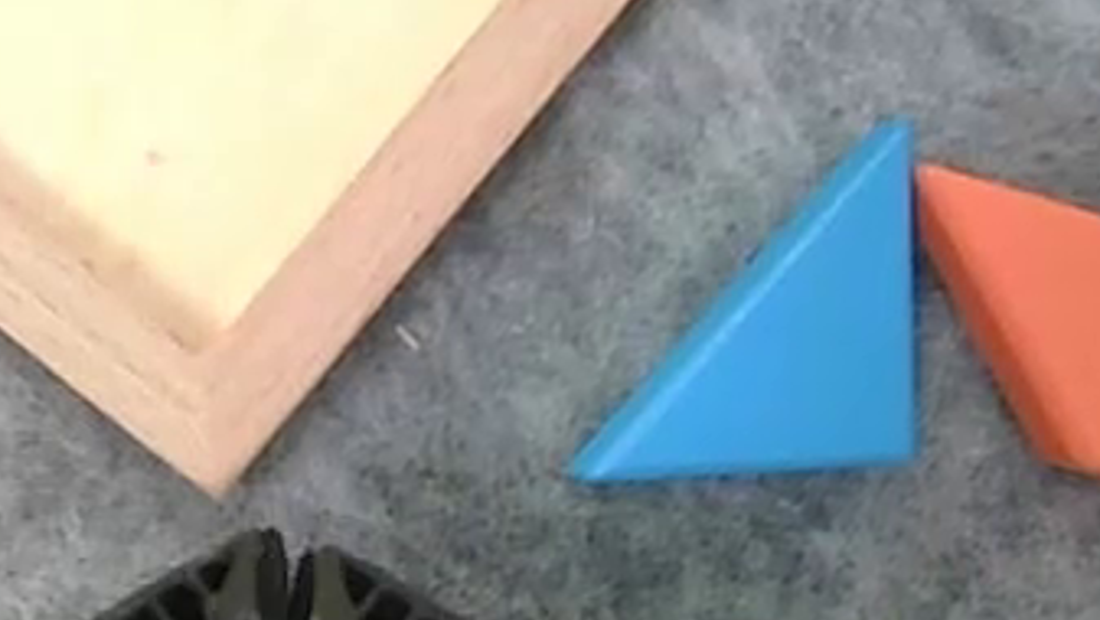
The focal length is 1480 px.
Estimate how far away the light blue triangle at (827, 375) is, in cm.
14.9
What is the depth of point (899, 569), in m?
0.156
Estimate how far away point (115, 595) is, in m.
0.148
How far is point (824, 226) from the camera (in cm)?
15.0
